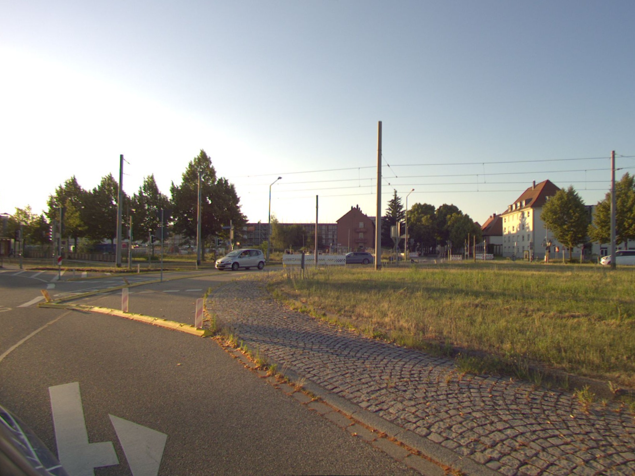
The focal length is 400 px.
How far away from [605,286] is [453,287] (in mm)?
4127

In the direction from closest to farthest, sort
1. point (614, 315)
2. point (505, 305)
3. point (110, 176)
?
point (614, 315) → point (505, 305) → point (110, 176)

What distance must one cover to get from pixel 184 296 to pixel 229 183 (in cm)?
4685

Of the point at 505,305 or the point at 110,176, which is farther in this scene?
the point at 110,176

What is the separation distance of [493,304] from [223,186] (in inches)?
2054

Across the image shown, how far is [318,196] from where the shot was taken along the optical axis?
69.8 ft

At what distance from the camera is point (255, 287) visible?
45.3ft

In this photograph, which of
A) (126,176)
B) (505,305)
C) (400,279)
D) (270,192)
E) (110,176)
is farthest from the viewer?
(110,176)

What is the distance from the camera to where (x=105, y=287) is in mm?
16600

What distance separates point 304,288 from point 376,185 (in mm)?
12858

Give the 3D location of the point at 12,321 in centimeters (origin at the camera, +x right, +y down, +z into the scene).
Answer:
(-619, 166, 835)

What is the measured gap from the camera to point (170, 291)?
14.0 meters

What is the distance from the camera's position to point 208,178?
55797 millimetres

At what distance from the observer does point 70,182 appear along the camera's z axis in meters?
70.9

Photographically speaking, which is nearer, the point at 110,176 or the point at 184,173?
the point at 184,173

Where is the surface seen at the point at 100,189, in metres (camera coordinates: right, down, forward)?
(-35.05, -7.64, 65.69)

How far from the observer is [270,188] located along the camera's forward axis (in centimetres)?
5001

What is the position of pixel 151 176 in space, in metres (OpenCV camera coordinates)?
(-25.31, -9.22, 61.89)

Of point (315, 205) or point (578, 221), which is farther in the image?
point (578, 221)

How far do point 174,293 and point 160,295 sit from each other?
51 centimetres

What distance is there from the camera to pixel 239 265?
93.0ft

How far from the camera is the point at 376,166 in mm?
22905

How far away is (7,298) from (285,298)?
9.73 m
